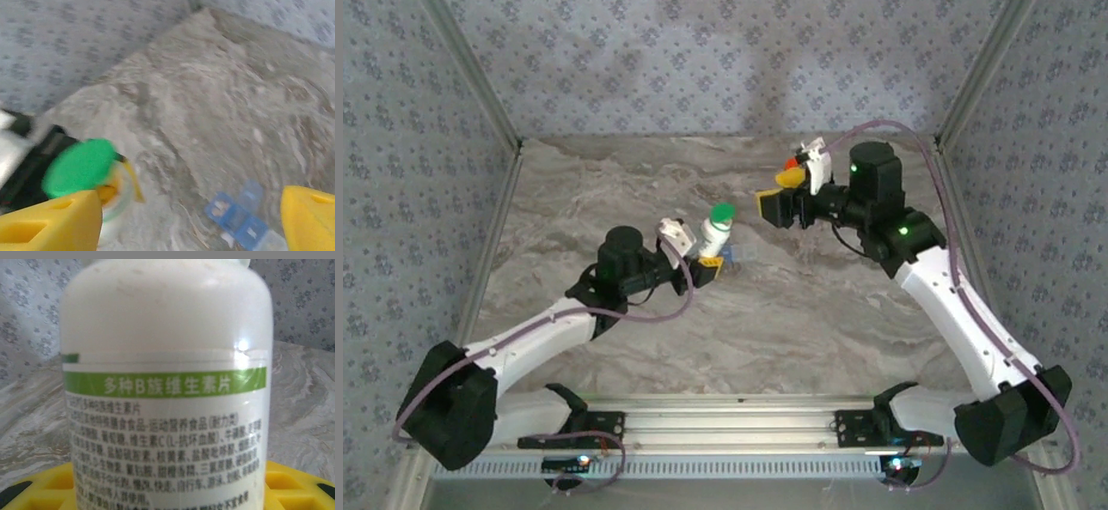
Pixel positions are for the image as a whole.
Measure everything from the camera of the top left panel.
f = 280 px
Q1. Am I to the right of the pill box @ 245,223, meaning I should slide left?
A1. nope

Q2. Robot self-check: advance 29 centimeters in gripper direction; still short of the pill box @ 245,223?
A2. nope

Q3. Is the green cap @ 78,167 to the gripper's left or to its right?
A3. left

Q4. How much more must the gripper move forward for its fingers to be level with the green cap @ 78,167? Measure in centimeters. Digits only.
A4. 4.8

